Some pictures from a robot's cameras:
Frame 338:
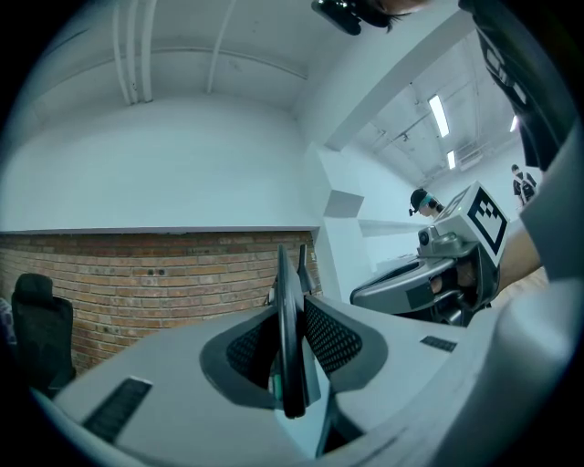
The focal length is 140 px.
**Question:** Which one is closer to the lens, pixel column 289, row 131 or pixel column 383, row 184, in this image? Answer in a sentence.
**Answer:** The closer one is pixel column 289, row 131.

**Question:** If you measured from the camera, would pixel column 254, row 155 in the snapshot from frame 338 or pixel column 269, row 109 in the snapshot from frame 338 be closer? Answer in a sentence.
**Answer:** Pixel column 254, row 155 in the snapshot from frame 338 is closest.

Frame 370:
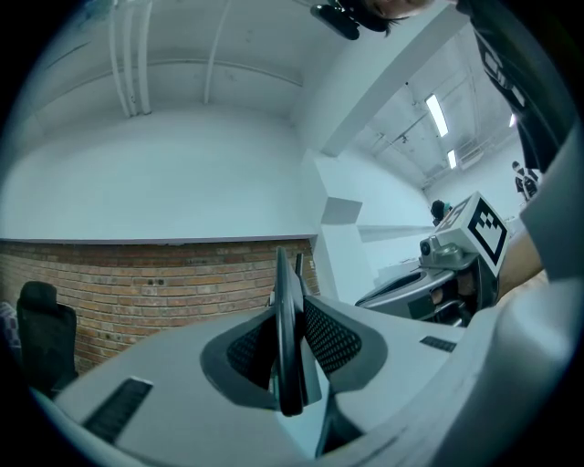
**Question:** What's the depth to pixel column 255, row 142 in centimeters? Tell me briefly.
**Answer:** Somewhere near 112.8cm.

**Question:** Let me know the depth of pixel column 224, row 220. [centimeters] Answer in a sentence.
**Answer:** I'd estimate 76.3cm.

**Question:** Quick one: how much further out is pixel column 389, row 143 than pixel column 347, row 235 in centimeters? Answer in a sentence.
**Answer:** Depth difference is 106.3cm.

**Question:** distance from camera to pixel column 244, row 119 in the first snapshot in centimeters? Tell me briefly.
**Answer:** 107.1cm or so.

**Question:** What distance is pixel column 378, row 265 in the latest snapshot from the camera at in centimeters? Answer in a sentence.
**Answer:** It's about 142.4cm away.

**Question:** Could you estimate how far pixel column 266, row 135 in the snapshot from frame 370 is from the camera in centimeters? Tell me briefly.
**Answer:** Looks like 123.6cm.

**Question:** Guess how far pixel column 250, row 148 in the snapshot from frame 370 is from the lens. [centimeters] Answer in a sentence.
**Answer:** The depth is 107.2cm.

